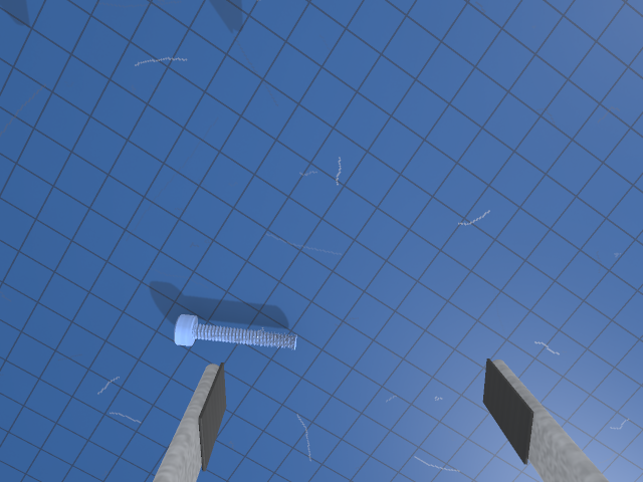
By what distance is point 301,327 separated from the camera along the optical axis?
0.17 m

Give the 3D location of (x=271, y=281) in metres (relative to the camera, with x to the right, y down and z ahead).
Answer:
(-0.019, 0.016, 0.164)

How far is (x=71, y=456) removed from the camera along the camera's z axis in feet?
0.59

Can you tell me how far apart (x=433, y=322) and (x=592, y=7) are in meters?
0.12

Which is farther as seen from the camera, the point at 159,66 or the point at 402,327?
the point at 402,327

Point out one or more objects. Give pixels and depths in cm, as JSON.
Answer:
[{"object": "bolt", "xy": [195, 330], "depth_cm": 16.0}]

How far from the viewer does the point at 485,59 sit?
14.7 centimetres

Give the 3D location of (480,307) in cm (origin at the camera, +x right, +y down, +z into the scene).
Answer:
(6.2, 2.6, 16.7)

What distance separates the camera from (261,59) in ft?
0.48

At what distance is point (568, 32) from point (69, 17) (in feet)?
0.55

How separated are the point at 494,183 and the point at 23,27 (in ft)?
0.57

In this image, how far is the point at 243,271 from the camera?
163 mm

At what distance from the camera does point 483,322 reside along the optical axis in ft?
0.55

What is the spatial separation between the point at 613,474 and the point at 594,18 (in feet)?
0.60

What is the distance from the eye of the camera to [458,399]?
0.577 ft

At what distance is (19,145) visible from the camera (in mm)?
153
